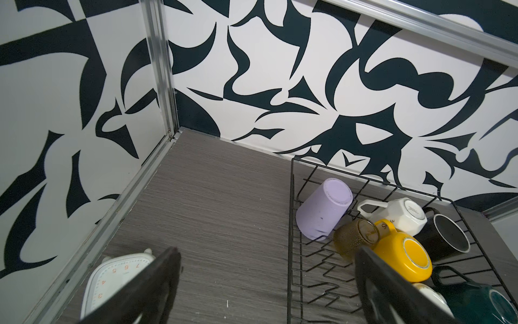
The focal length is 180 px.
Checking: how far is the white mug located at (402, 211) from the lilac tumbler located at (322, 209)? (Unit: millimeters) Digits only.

188

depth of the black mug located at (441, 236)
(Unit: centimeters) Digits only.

39

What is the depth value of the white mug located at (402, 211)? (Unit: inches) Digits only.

16

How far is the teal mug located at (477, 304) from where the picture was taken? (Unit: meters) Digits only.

0.31

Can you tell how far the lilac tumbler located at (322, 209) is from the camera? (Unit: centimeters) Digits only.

36

